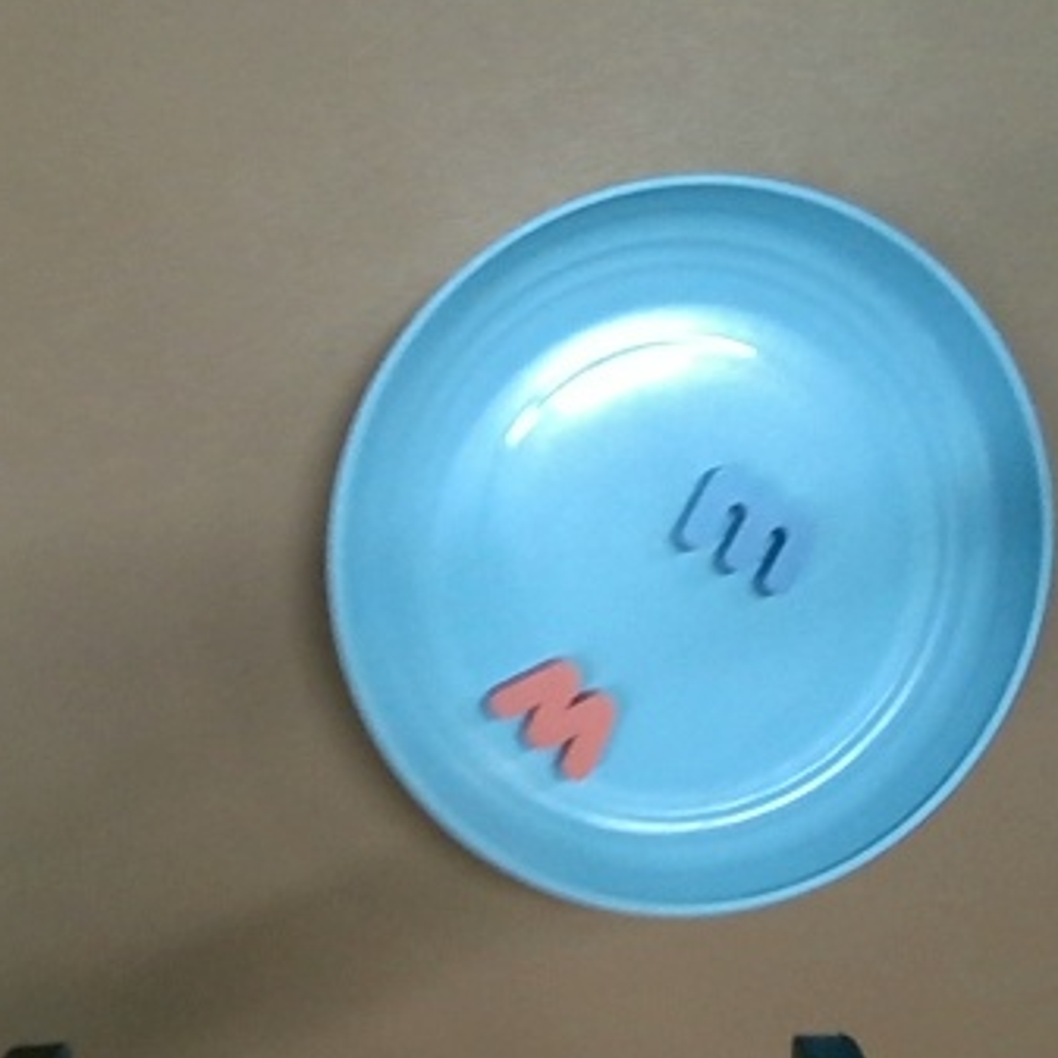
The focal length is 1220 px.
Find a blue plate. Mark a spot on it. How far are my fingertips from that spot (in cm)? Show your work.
Where the fingertips would meet: pixel (438, 1056), depth ≈ 16.4 cm
Blue plate: pixel (689, 507), depth ≈ 33.7 cm
Forward = object depth − fingertip depth = 33.7 − 16.4 = 17.3 cm
Right of the fingertips ≈ 5.8 cm
Down from the fingertips ≈ -9.0 cm
Total distance = √(forward² + right² + down²) = √(17.3² + 5.8² + (-9.0)²) = 20.3 cm
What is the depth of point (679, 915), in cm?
33.7
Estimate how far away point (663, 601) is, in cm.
34.2
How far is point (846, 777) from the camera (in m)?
0.351
